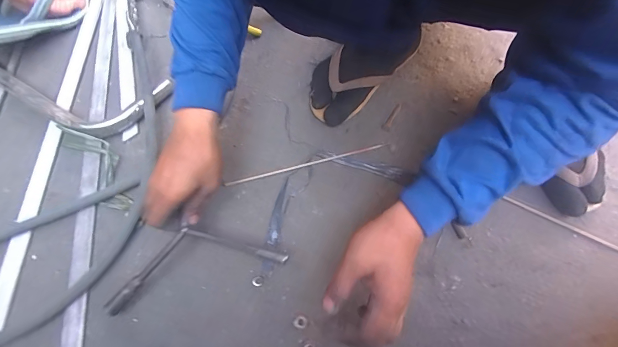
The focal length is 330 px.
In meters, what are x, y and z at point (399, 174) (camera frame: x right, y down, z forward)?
(0.132, 0.001, 0.478)

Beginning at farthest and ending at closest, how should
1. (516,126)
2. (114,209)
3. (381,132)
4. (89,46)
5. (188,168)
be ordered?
(89,46) > (381,132) > (114,209) > (188,168) > (516,126)

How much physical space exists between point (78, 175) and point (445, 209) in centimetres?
48.6

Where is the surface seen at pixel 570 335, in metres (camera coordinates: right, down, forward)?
(0.318, 0.197, 0.407)

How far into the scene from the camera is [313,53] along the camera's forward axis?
0.570 metres

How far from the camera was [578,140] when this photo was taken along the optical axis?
0.916ft

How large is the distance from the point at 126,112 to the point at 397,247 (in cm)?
42.8

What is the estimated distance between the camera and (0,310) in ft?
1.276

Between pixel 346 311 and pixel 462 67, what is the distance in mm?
469

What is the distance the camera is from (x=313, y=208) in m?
0.460

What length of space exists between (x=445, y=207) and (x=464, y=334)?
19.5 centimetres

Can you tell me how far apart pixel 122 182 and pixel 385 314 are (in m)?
0.387

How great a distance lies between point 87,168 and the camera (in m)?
0.466

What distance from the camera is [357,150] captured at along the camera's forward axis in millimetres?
492

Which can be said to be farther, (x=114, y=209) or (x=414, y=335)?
(x=114, y=209)

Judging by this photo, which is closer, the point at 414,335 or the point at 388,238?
the point at 388,238

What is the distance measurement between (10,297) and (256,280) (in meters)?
0.297

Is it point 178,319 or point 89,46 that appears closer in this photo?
point 178,319

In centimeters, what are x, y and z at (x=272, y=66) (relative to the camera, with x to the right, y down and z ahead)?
(-6.4, -18.6, 55.9)

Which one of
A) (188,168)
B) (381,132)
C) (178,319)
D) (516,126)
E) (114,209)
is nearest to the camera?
(516,126)

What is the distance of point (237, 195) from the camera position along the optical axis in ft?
1.515

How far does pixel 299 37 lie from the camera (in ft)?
1.893

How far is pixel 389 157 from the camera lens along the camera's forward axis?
19.37 inches
